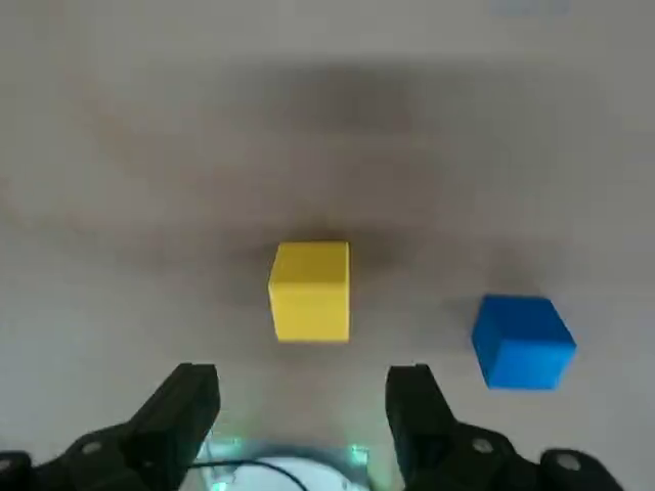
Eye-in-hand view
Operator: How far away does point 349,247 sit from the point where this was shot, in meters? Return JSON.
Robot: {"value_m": 0.282}
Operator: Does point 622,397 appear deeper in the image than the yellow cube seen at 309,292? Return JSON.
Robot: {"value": true}
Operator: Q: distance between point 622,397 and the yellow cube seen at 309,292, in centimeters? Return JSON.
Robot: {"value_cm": 32.5}
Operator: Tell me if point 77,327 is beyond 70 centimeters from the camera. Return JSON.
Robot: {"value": false}
